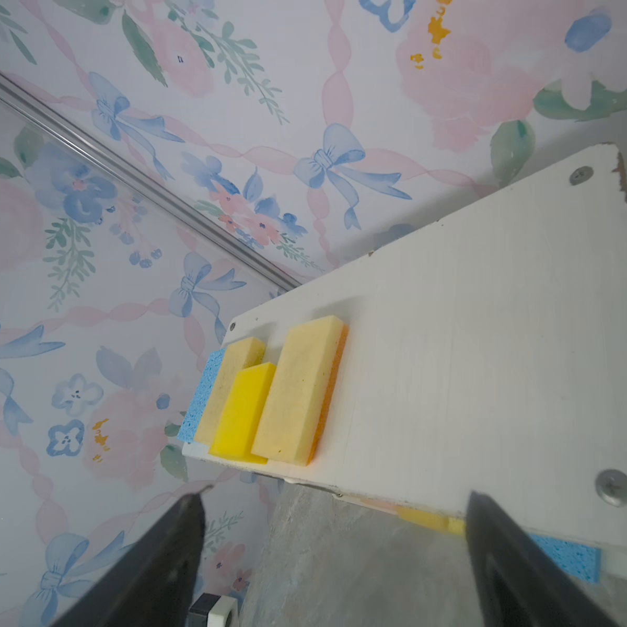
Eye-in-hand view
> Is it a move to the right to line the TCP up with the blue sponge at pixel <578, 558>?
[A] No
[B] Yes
B
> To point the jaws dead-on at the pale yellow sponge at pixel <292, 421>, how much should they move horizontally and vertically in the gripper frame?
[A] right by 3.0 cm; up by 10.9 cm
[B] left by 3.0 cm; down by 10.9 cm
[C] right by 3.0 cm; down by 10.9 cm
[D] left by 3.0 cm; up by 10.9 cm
B
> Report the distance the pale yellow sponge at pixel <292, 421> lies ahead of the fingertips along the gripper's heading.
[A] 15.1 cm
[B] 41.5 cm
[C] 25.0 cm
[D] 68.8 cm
A
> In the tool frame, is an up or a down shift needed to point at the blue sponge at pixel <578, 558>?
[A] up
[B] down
B
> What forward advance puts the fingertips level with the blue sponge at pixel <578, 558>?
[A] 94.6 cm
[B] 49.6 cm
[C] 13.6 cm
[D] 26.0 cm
C
